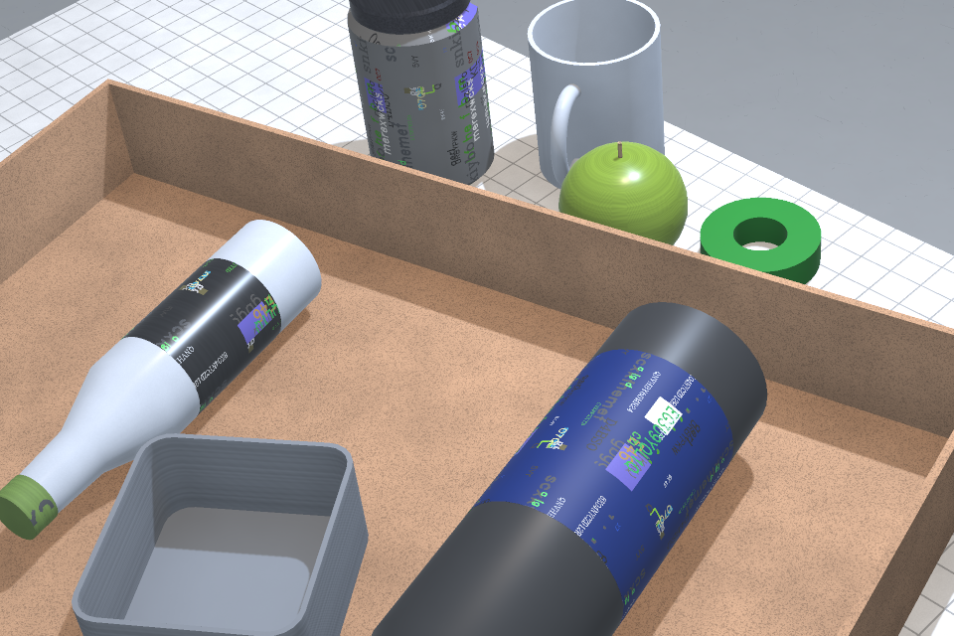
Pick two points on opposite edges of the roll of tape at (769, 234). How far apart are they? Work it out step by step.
True size ≈ 7.2 cm
Edges: (708, 216), (819, 249)
Apparent size = sqrt((819 - 708)^2 + (249 - 216)^2) = 116 px
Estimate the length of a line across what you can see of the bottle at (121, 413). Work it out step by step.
True size ≈ 23.5 cm
Edges: (8, 527), (297, 238)
Apparent size = sqrt((297 - 8)^2 + (527 - 238)^2) = 409 px
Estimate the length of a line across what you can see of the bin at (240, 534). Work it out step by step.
True size ≈ 13.5 cm
Edges: (99, 534), (368, 534)
Apparent size = 368 - 99 = 269 px
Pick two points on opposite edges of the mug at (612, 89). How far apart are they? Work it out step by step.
True size ≈ 8.0 cm
Edges: (534, 97), (661, 85)
Apparent size = sqrt((661 - 534)^2 + (97 - 85)^2) = 128 px
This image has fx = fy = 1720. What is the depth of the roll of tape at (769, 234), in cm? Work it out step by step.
Depth = focal length * true size / apparent size = 1720 * 7.2 / 116 = 106.8 cm
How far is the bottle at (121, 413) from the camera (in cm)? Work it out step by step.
Depth = focal length * true size / apparent size = 1720 * 23.5 / 409 = 98.8 cm
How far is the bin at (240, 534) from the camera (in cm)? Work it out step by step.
Depth = focal length * true size / apparent size = 1720 * 13.5 / 269 = 86.3 cm
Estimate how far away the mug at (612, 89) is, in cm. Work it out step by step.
Depth = focal length * true size / apparent size = 1720 * 8.0 / 128 = 107.5 cm
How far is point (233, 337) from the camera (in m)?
0.96
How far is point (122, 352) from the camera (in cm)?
93.4
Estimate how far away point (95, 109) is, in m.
1.12
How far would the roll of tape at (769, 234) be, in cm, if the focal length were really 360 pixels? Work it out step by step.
Depth = focal length * true size / apparent size = 360 * 7.2 / 116 = 22.3 cm
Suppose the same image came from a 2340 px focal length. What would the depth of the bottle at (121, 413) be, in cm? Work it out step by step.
Depth = focal length * true size / apparent size = 2340 * 23.5 / 409 = 134.4 cm
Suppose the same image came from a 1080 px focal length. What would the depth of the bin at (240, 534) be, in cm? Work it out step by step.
Depth = focal length * true size / apparent size = 1080 * 13.5 / 269 = 54.2 cm
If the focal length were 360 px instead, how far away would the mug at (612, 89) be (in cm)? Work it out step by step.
Depth = focal length * true size / apparent size = 360 * 8.0 / 128 = 22.5 cm
